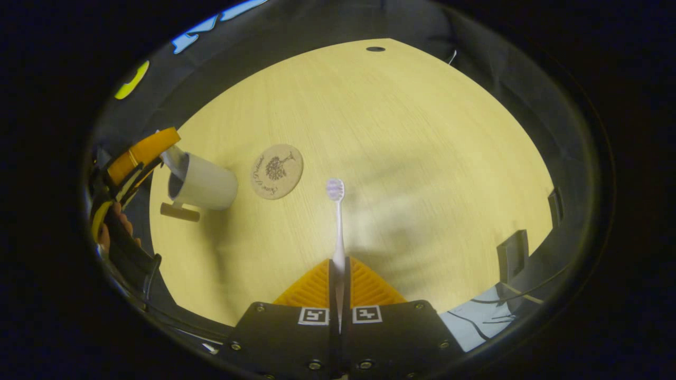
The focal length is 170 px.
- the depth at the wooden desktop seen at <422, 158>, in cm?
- 19.4 centimeters
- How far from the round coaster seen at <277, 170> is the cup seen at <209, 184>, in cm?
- 10.6 centimeters
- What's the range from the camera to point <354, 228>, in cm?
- 19.1 centimeters
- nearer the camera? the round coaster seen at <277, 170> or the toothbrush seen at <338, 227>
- the toothbrush
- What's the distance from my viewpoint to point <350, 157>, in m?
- 0.215 meters
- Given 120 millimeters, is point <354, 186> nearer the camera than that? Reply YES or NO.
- NO
